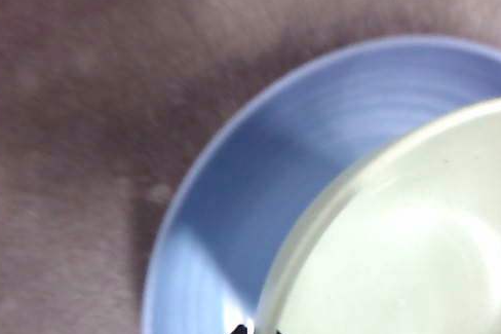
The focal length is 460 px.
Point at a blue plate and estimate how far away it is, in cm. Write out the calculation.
Position in the image: (354, 99)
Edges: (143, 301), (476, 43)
Span in pixels = sqrt((476 - 143)^2 + (301 - 43)^2) = 421 px
Real span: about 14.6 cm
Distance = focal length * real span / span in pixels = 460 * 14.6 / 421 = 16.0 cm
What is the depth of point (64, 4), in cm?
16.1
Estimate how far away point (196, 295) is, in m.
0.173
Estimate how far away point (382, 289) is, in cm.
16.1
